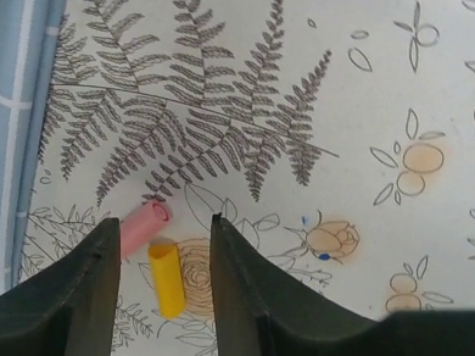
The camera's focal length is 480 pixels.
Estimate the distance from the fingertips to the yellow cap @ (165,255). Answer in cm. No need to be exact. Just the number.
5
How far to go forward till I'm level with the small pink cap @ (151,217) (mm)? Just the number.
29
